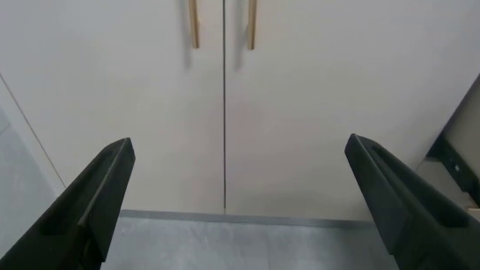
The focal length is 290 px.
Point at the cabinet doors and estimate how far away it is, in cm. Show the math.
Position in the image: (309, 101)
Edge pixels: (226, 108), (455, 108)
Span in the image = 455 - 226 = 229 px
True span ≈ 38.0 cm
Depth = focal length × true span / span in the image = 290 × 38.0 / 229 = 48.1 cm
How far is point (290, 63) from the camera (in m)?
0.428
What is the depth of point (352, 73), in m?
0.436
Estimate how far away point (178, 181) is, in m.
0.605
